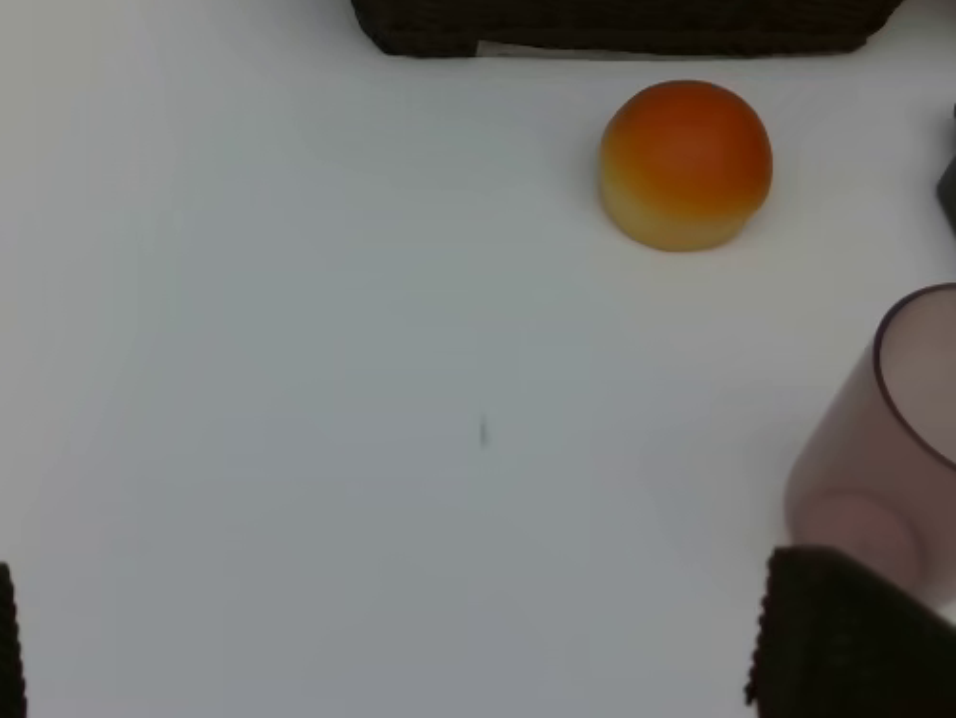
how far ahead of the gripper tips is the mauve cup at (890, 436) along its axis 16.7 centimeters ahead.
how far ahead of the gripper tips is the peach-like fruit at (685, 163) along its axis 32.4 centimeters ahead.
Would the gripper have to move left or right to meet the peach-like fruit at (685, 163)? Right for the peach-like fruit at (685, 163).
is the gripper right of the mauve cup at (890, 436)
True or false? False.
